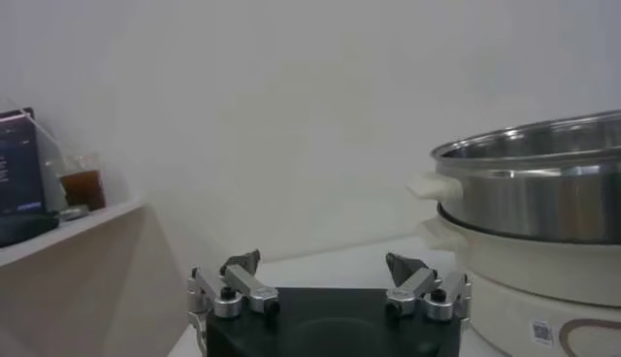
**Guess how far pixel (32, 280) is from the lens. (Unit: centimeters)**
79.9

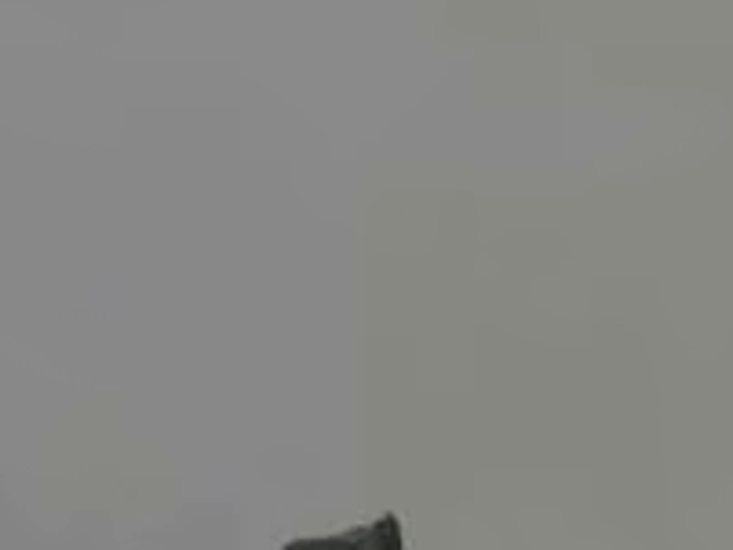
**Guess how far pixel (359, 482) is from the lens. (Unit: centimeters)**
67.5

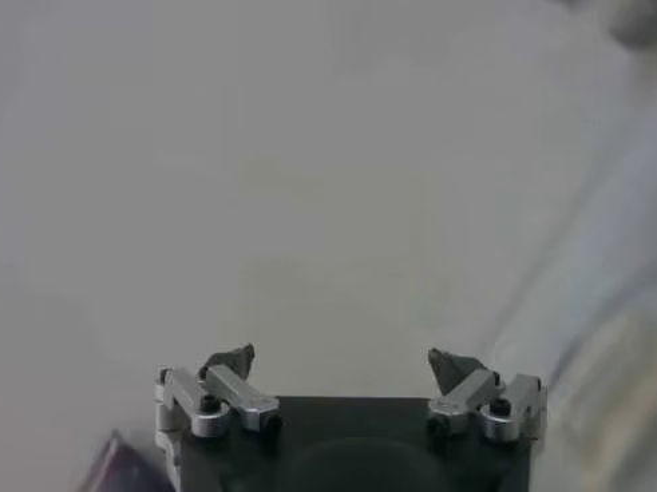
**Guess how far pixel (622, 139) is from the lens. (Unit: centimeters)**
57.5

